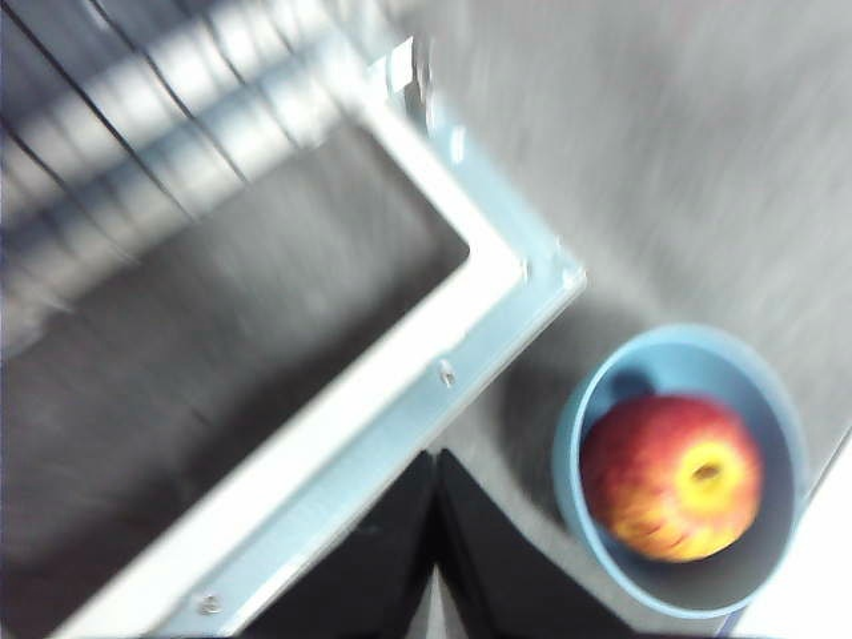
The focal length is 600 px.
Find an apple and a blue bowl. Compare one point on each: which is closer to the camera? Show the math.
Apple: at (670, 462), depth ≈ 25.3 cm
Blue bowl: at (699, 360), depth ≈ 28.9 cm
Compare the depths: 25.3 < 28.9
Answer: apple
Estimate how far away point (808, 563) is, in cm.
33.9
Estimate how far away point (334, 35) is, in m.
0.261
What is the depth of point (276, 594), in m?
0.220
